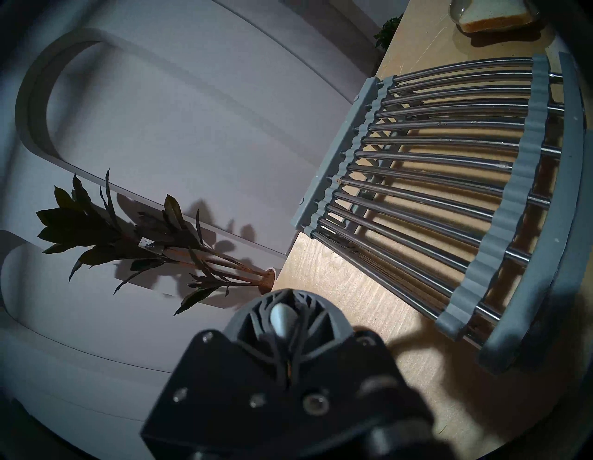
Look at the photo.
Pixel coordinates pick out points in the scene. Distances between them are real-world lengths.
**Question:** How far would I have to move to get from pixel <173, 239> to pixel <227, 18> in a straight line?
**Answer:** 54.7 in

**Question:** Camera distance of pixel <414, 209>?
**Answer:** 9.8 in

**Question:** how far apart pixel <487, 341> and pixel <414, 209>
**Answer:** 7.2 in

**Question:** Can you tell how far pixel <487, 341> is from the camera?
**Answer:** 3.5 in

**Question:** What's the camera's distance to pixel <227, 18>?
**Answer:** 46.1 in

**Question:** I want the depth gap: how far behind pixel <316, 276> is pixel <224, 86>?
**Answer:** 36.8 in

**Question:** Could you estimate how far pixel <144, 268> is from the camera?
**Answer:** 46.6 in

